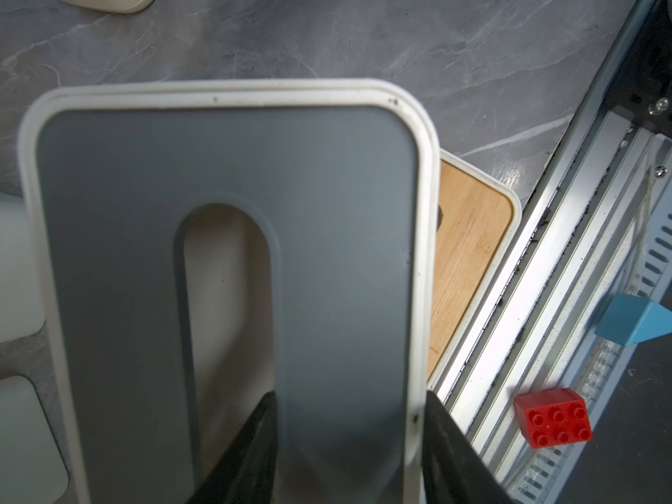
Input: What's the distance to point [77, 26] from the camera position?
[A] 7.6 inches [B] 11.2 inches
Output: B
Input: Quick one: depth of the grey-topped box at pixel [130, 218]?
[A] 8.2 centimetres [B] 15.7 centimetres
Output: A
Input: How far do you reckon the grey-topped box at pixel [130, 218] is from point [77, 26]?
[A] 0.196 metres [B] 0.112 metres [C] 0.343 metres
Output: C
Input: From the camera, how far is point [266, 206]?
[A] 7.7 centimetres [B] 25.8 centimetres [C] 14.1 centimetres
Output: A
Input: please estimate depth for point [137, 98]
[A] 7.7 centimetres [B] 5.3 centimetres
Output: A
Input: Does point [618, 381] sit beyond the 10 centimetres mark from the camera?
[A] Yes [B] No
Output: A
